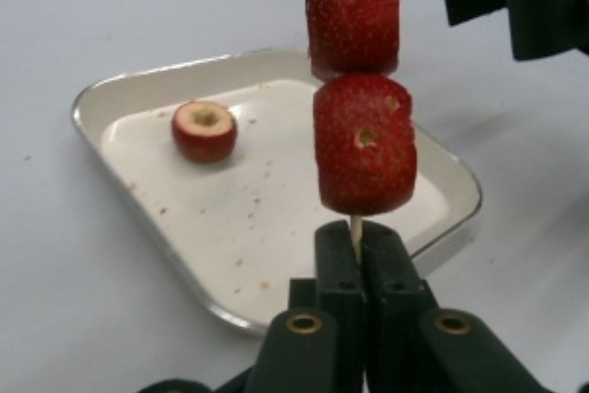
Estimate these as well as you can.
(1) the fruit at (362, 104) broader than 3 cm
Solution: No.
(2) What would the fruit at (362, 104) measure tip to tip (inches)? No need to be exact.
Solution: Around 1 in.
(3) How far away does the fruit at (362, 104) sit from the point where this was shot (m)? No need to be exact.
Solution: Around 0.08 m.
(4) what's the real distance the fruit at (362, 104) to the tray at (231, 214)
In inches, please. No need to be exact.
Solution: Around 4 in.
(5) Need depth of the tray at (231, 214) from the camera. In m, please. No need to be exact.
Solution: Around 0.18 m.
